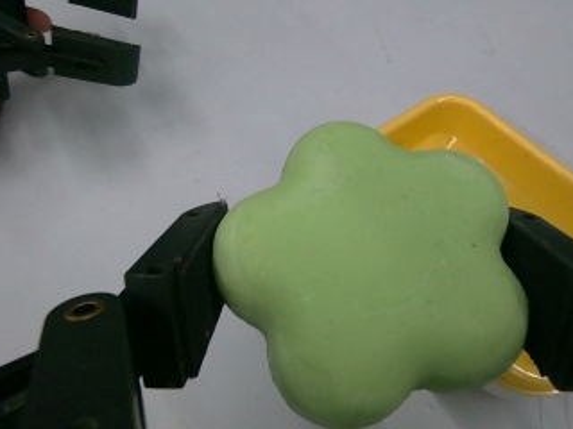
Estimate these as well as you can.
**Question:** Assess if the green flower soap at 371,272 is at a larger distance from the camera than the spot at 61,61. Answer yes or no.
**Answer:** No.

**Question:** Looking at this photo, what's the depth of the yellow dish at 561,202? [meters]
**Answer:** 0.168 meters or so.

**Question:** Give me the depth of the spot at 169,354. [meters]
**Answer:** I'd estimate 0.070 meters.

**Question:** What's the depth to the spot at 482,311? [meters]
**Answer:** The camera is 0.068 meters from the spot at 482,311.

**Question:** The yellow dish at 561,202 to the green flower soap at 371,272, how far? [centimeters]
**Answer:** About 14.9 centimeters apart.

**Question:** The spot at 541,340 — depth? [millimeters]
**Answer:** It's roughly 70 millimeters from the lens.

